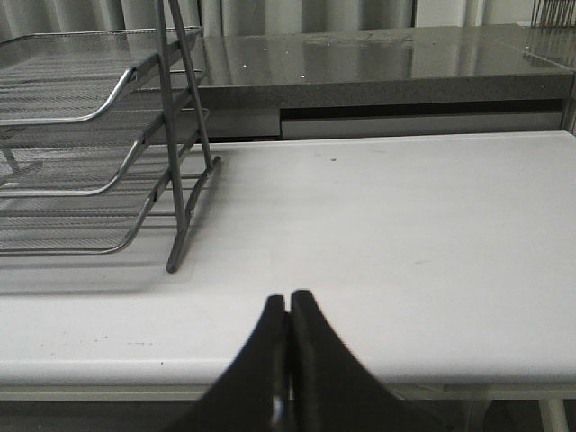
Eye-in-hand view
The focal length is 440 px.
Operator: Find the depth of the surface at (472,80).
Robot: 68.0 centimeters or so.
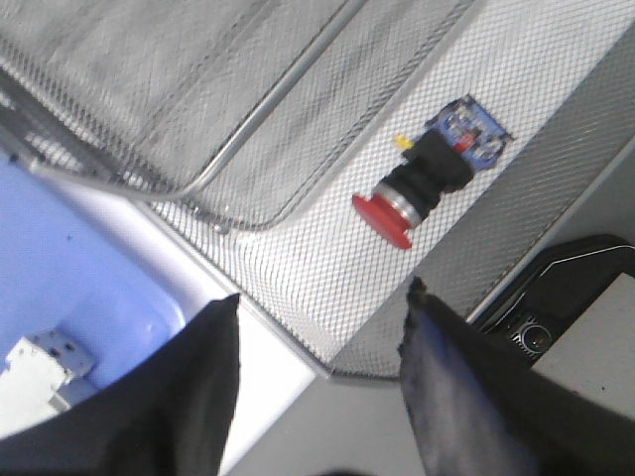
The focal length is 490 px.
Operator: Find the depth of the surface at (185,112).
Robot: 36.9 centimeters or so.
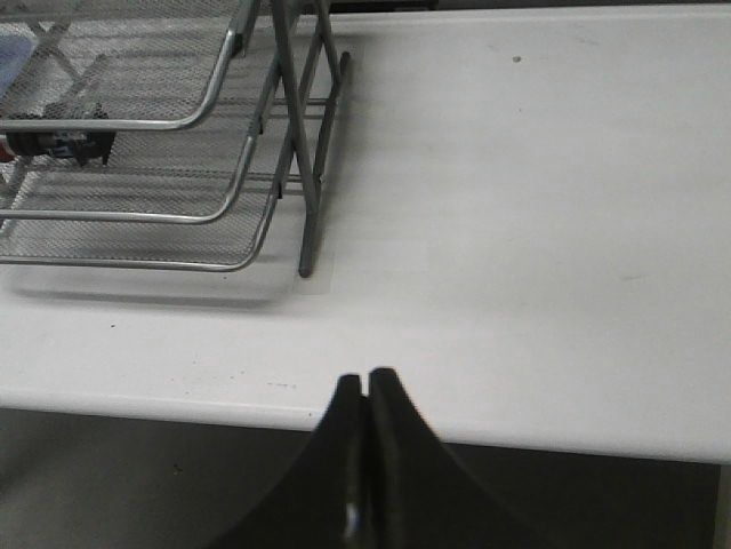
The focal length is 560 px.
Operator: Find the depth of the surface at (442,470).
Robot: 7.6 centimeters or so.
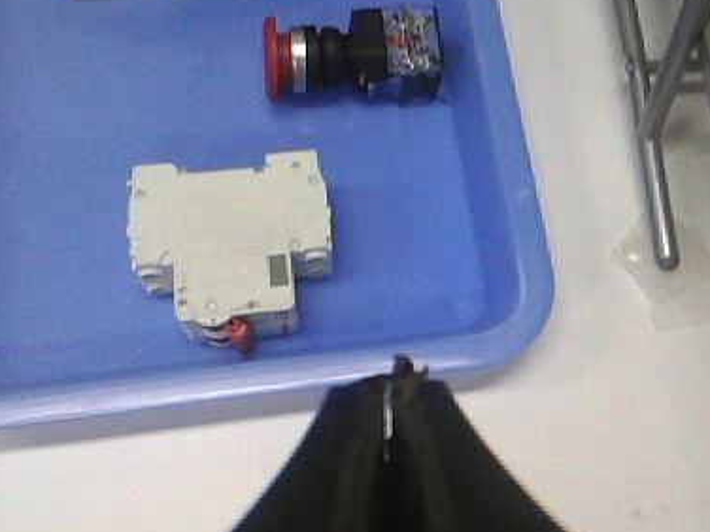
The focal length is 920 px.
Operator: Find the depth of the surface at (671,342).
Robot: 38.3 centimeters or so.
